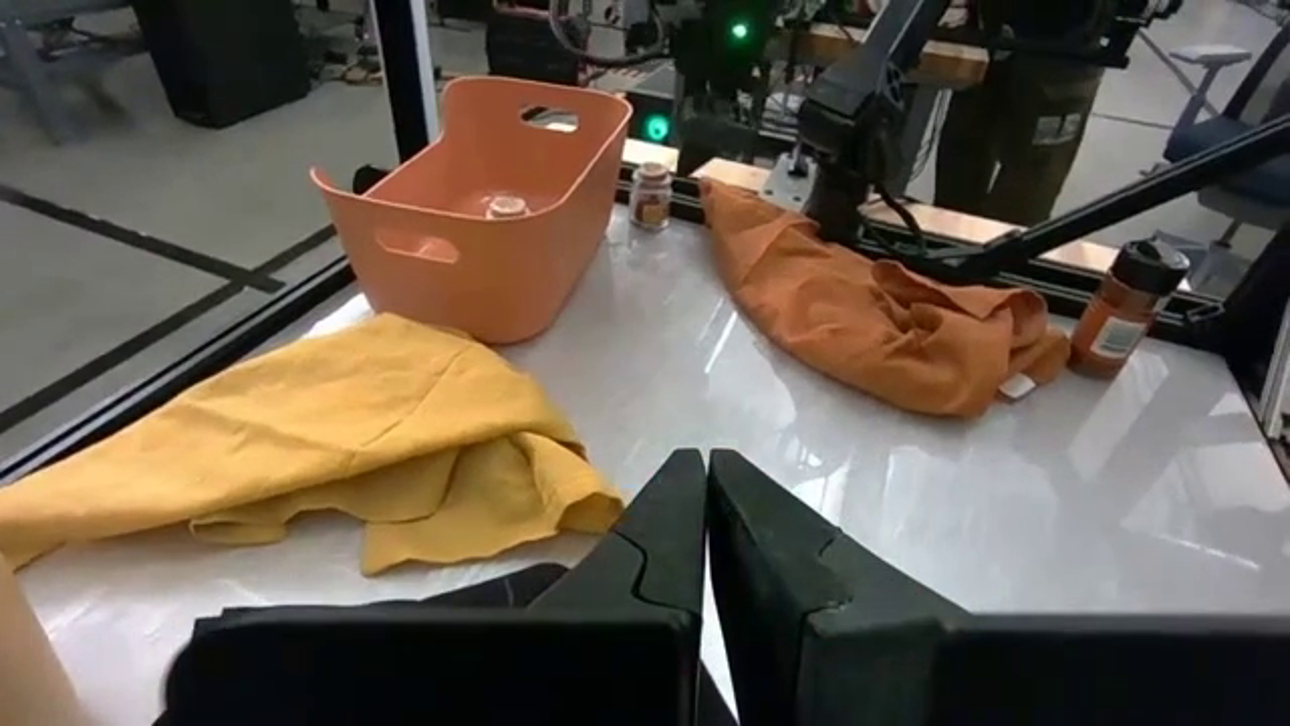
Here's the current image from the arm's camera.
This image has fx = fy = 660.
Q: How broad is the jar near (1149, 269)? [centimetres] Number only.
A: 4.4
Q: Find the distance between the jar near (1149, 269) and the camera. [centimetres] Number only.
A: 48.5
